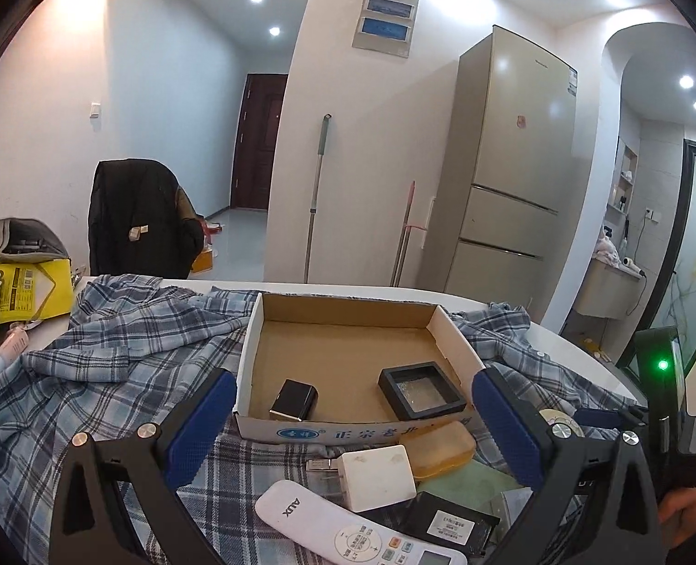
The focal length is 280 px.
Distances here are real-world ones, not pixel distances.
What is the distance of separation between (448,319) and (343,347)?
5.46 inches

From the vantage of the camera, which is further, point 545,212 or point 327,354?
point 545,212

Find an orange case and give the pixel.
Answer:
(437, 449)

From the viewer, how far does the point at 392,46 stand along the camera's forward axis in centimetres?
118.3

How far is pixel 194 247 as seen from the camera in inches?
49.12

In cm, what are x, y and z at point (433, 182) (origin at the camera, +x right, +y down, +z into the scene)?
(49.5, -58.5, 152.3)

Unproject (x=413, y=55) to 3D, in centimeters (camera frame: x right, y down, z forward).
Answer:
(36.6, -130.5, 120.4)

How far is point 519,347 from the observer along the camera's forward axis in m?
0.33

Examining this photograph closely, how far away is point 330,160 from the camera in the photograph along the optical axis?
146.9 centimetres

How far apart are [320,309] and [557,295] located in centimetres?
165.1

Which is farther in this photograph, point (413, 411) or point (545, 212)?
point (545, 212)

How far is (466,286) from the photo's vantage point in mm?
1256

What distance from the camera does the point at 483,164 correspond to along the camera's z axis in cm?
102.3

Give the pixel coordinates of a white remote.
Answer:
[356,537]

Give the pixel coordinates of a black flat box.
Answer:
(453, 525)

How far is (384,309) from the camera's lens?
1.211ft

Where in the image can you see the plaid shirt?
(102,345)

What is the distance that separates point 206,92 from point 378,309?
340.4cm

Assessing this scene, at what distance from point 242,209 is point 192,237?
3131 millimetres

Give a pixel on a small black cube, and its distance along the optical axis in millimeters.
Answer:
(294, 399), 212 millimeters

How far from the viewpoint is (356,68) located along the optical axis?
49.26 inches

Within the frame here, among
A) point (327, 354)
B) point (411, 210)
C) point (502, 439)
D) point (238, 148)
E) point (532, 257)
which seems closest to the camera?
point (502, 439)

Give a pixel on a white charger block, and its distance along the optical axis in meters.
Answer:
(373, 477), 0.161 meters
